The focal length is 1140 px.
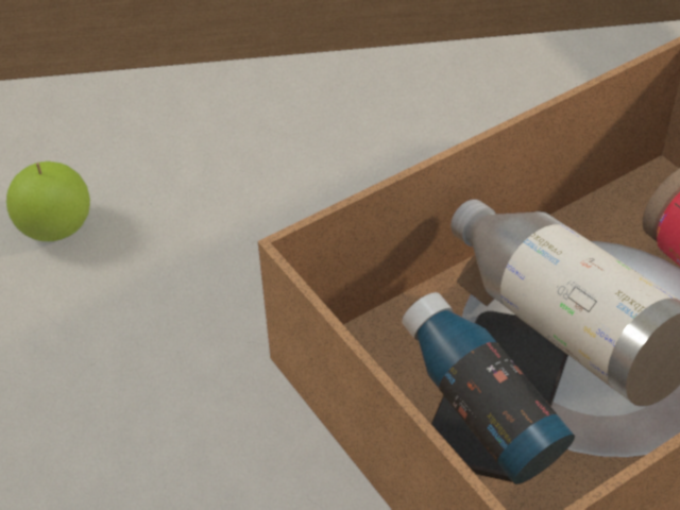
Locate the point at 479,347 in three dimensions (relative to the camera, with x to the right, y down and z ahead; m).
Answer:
(0.083, 0.055, 0.682)

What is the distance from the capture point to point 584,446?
72.9 centimetres

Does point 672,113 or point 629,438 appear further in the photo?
point 672,113

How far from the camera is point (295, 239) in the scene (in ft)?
2.405

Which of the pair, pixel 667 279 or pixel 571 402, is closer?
pixel 571 402

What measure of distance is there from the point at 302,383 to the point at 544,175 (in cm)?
24.6

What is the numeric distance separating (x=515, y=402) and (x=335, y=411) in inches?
5.08

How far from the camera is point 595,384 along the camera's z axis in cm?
77.9

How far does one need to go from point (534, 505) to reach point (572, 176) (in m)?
0.276

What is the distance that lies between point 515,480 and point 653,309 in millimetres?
127

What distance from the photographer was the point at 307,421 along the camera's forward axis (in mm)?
772

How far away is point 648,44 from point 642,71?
219mm

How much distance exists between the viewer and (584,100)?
2.708 ft

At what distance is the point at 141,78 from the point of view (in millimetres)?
1032

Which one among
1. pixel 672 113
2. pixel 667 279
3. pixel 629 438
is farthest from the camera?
pixel 672 113

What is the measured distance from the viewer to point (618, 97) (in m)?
0.849

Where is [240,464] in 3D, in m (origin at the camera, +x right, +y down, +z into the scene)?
(-0.065, 0.138, 0.749)

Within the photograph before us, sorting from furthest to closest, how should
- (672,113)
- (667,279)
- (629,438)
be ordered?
1. (672,113)
2. (667,279)
3. (629,438)

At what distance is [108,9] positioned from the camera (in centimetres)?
216.0

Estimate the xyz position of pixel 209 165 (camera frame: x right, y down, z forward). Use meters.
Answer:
(-0.108, -0.075, 0.950)

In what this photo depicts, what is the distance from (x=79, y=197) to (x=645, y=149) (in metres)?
0.448

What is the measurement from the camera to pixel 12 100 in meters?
1.014
